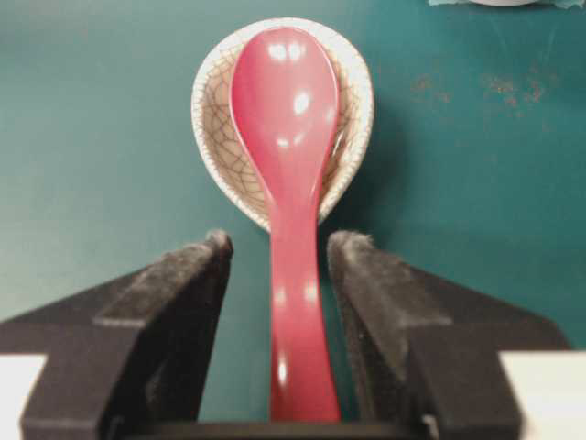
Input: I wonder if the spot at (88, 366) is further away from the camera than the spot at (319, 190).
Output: nope
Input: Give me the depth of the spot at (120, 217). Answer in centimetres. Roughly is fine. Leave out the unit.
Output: 22
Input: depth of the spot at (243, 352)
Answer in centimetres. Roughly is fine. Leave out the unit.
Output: 19
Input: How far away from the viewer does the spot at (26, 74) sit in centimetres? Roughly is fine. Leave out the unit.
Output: 26
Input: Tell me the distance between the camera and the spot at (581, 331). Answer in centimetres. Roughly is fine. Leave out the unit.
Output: 18
